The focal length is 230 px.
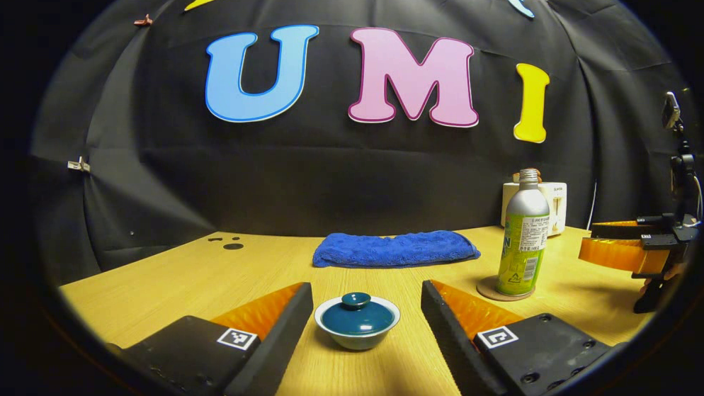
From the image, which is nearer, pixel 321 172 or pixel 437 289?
pixel 437 289

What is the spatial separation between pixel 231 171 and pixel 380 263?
1.500ft

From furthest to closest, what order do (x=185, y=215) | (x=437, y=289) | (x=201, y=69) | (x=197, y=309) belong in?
(x=185, y=215), (x=201, y=69), (x=197, y=309), (x=437, y=289)

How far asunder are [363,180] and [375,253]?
0.751ft

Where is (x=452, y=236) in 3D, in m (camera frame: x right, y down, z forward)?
(0.216, 0.099, 0.451)

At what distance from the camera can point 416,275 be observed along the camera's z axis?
33.5 centimetres

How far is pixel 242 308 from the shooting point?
0.343 ft

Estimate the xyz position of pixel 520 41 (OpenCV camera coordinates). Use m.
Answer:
(0.577, -0.611, 0.428)

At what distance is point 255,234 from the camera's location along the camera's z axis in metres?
0.615

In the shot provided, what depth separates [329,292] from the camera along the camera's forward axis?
0.293 m

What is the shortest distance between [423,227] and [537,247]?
1.278 ft

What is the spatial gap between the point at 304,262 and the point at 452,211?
40.8cm

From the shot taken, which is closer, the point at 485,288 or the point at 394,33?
the point at 485,288

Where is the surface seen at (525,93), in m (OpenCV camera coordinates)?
(0.519, -0.351, 0.463)

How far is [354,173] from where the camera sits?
54.7 cm

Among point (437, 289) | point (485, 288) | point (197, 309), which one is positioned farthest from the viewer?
point (485, 288)

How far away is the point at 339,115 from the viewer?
508 millimetres

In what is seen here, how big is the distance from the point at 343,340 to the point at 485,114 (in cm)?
63.4

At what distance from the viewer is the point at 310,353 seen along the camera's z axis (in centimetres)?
15.8

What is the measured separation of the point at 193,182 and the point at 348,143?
46.6 cm

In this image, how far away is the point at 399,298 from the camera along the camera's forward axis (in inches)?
10.46

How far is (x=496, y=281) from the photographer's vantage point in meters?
0.262

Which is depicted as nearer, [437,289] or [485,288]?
[437,289]
